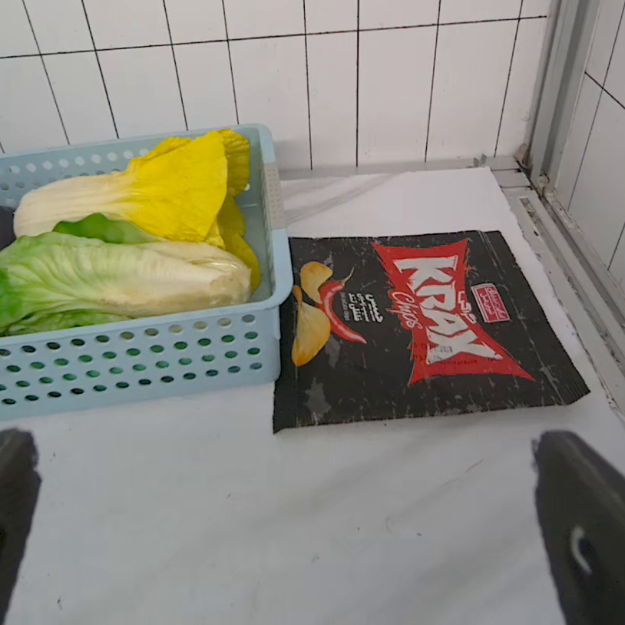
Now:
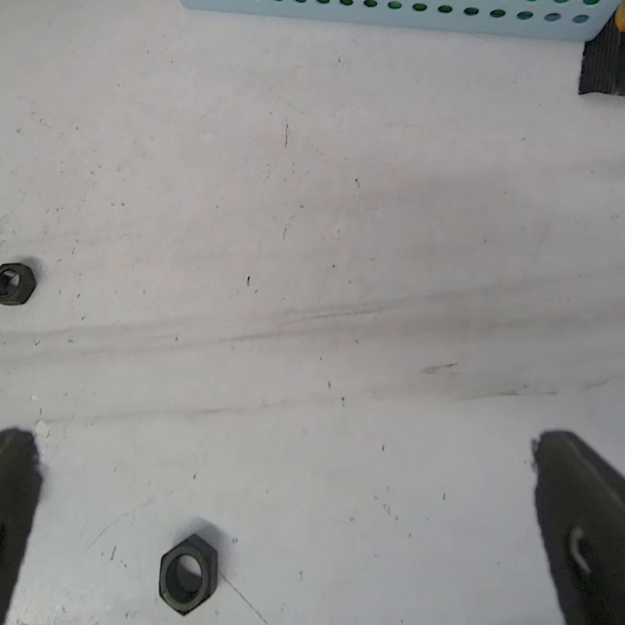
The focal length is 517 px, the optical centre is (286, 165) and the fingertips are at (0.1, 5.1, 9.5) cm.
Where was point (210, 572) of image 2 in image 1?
out of view
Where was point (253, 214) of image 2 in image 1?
out of view
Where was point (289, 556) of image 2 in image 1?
out of view
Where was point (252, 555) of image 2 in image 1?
out of view
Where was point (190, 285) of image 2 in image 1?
out of view
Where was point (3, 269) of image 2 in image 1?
out of view
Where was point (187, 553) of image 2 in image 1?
out of view
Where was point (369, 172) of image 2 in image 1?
[76, 585]
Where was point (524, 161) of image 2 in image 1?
[232, 520]
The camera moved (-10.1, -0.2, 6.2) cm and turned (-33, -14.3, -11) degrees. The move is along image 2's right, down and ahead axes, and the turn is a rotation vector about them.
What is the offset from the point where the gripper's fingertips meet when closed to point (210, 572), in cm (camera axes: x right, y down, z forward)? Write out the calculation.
In image 1: out of view, so can't triangulate
Estimated depth ≈ 22.5 cm
Right of the camera ≈ -3.3 cm
Down from the camera ≈ 16.6 cm
From the fingertips = (right, down, depth) - fingertips = (-3.3, 16.6, 22.5) - (0.1, 5.1, 9.5) = (-3.4, 11.5, 13.0) cm
Between the fingers? no
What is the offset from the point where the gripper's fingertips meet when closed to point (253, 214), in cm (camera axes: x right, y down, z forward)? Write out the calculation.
In image 1: out of view, so can't triangulate
Estimated depth ≈ 29.9 cm
Right of the camera = (x - centre x) × depth / focal length = (253 - 286) × 29.9 / 517 = -1.9 cm
Down from the camera = (y - centre y) × depth / focal length = (214 - 165) × 29.9 / 517 = 2.8 cm
From the fingertips = (right, down, depth) - fingertips = (-1.9, 2.8, 29.9) - (0.1, 5.1, 9.5) = (-2.0, -2.3, 20.4) cm
Between the fingers? no
